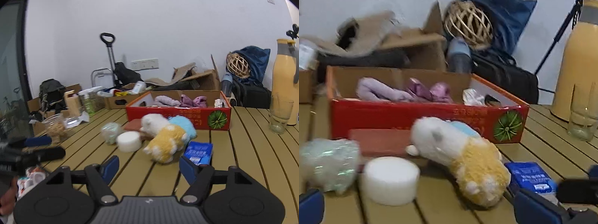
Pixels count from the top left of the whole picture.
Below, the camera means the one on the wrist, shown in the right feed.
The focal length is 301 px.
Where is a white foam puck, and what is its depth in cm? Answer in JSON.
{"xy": [388, 179], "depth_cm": 30.3}
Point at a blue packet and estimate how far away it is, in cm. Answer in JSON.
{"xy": [531, 179], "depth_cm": 34.6}
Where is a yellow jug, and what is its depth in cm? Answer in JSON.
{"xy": [591, 64], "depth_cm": 61.2}
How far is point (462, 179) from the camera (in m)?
0.321
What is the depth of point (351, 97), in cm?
62.9
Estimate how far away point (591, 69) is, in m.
0.614
